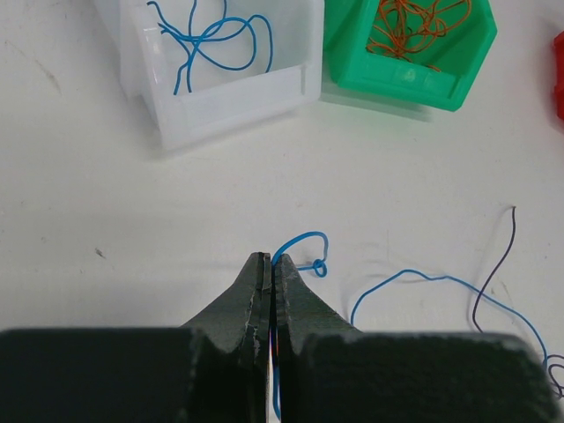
Depth to the point at (94,134), please.
a. 16.2 cm
b. 24.0 cm
c. 10.9 cm
Answer: b
I'm wondering how far the point at (491,259) is from the point at (555,26).
a. 24.6 cm
b. 39.5 cm
Answer: b
depth from camera for the point at (225,98)
a. 11.0 cm
b. 23.5 cm
Answer: b
Checking: how far is the point at (225,98) from the point at (94,134)?
a. 8.6 cm
b. 19.0 cm
Answer: a
